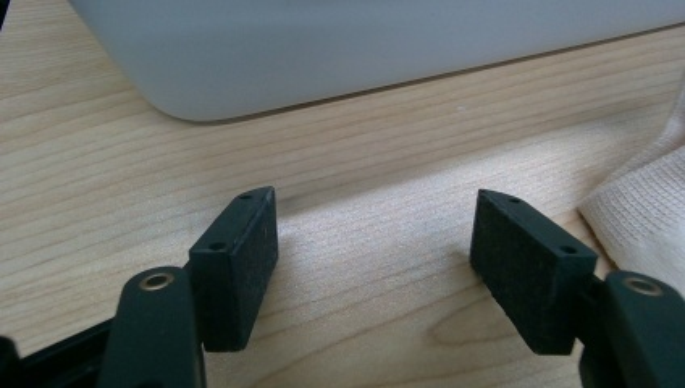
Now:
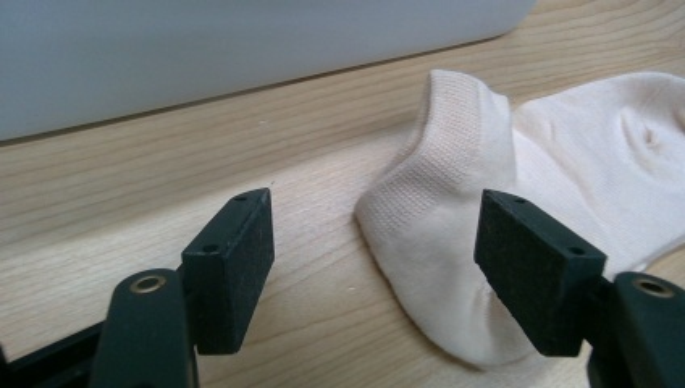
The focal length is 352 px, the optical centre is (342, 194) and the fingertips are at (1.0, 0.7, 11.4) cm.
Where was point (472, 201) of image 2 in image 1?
out of view
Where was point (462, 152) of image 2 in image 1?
out of view
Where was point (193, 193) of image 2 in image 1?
[402, 176]
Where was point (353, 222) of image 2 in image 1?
[575, 220]
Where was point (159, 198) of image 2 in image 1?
[369, 179]
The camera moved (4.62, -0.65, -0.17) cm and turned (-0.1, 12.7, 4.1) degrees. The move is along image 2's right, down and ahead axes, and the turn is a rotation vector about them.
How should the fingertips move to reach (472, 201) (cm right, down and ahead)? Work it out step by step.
Match in image 1: out of view, so can't triangulate
Depth by eye ≈ 12.6 cm
Right of the camera = (x - centre x) × depth / focal length = (472 - 342) × 12.6 / 352 = 4.7 cm
Down from the camera = (y - centre y) × depth / focal length = (201 - 194) × 12.6 / 352 = 0.3 cm
Offset = (right, down, depth) - fingertips = (4.7, 0.3, 12.6) - (1.0, 0.7, 11.4) = (3.7, -0.4, 1.2) cm
Between the fingers? maybe
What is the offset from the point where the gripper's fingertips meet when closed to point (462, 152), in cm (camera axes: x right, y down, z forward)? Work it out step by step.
Match in image 1: out of view, so can't triangulate
Depth by eye ≈ 12.4 cm
Right of the camera = (x - centre x) × depth / focal length = (462 - 342) × 12.4 / 352 = 4.2 cm
Down from the camera = (y - centre y) × depth / focal length = (152 - 194) × 12.4 / 352 = -1.5 cm
Offset = (right, down, depth) - fingertips = (4.2, -1.5, 12.4) - (1.0, 0.7, 11.4) = (3.2, -2.2, 1.0) cm
Between the fingers? no
